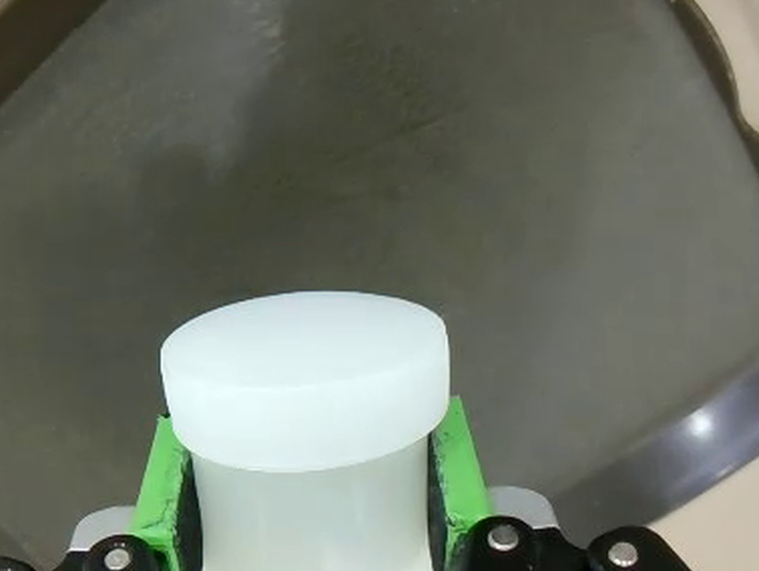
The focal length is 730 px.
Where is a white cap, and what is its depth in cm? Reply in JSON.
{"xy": [294, 381], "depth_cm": 10.9}
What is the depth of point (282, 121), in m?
0.229
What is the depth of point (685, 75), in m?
0.211
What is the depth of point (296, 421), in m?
0.108
